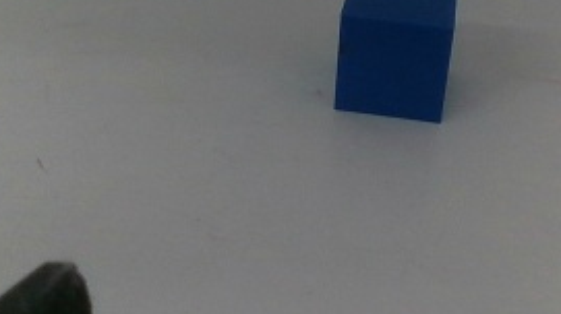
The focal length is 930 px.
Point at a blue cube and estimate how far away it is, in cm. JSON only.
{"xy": [398, 44], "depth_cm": 42.1}
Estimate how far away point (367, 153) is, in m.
0.414
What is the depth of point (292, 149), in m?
0.411
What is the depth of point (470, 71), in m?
0.484
